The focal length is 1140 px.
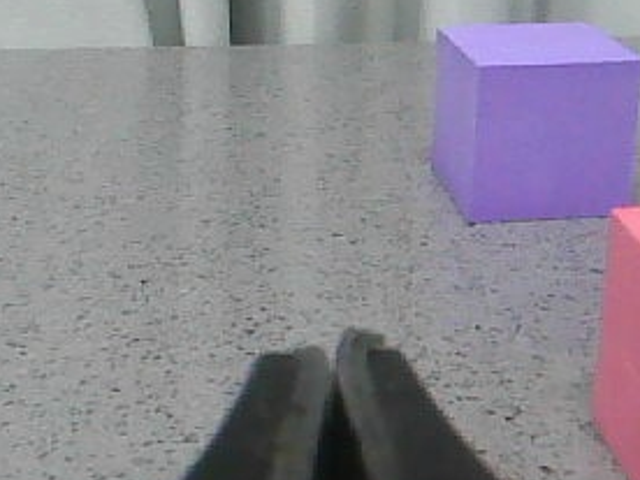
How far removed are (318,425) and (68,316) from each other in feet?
0.85

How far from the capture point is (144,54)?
2.062 ft

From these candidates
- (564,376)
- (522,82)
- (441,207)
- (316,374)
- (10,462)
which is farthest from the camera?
(441,207)

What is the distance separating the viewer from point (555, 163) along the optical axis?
41.3cm

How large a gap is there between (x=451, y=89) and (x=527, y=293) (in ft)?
0.33

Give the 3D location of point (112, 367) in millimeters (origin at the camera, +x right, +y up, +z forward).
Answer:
(-59, -36, 326)

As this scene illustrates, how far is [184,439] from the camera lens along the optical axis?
0.29 meters

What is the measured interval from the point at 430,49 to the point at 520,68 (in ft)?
0.84

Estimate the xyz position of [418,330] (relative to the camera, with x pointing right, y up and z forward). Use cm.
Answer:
(3.0, -2.7, 34.6)

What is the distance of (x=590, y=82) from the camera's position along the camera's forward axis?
15.79 inches

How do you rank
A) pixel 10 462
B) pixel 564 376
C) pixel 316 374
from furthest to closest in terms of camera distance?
pixel 564 376, pixel 10 462, pixel 316 374

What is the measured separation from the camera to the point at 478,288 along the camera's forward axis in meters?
0.37

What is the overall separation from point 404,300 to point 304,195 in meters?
0.09

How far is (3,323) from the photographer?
1.146 feet

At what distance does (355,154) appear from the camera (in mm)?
486

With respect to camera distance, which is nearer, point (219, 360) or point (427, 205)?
point (219, 360)

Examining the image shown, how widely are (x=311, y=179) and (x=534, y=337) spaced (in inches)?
5.75

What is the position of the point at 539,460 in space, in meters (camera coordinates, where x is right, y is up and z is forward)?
(0.054, -0.054, 0.287)

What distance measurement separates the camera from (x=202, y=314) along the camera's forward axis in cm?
35.5

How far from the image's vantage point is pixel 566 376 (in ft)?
1.06

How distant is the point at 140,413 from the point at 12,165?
20.1 cm

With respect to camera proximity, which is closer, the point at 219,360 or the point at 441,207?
the point at 219,360

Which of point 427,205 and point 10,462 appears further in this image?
point 427,205
